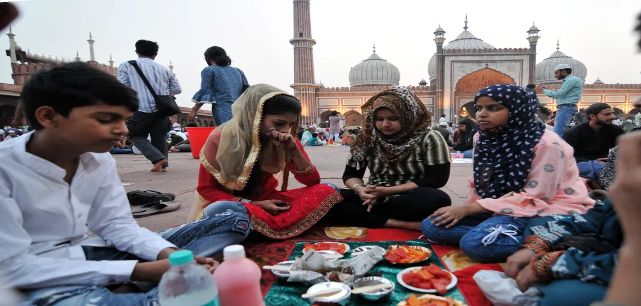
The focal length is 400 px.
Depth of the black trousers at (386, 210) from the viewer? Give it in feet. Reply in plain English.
The scene depth at the black trousers at (386, 210) is 6.2 ft.
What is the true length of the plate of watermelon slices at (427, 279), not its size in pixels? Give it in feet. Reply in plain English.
Lengthwise, the plate of watermelon slices at (427, 279) comes in at around 0.6 ft.
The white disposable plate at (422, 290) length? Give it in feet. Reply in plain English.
The longest side of the white disposable plate at (422, 290) is approximately 0.6 ft.
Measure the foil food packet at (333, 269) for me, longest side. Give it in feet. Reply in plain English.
The physical length of the foil food packet at (333, 269) comes to roughly 1.0 ft.
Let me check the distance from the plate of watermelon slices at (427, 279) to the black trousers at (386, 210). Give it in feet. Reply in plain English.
The 3D distance between the plate of watermelon slices at (427, 279) and the black trousers at (386, 210) comes to 2.1 ft.
